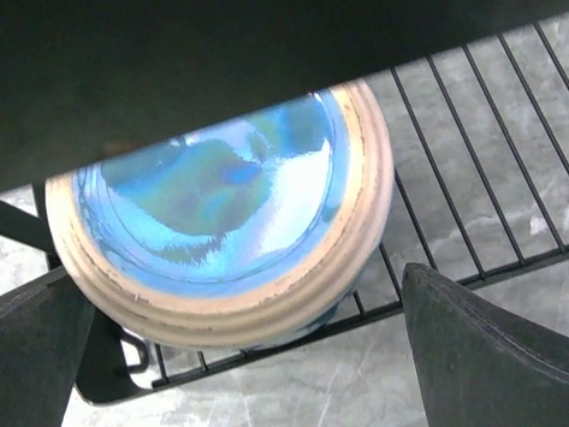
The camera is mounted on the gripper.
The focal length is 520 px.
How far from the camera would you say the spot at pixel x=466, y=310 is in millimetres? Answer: 103
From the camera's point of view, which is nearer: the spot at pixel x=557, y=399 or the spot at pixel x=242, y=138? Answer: spot at pixel x=557, y=399
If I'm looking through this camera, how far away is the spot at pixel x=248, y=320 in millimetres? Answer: 108
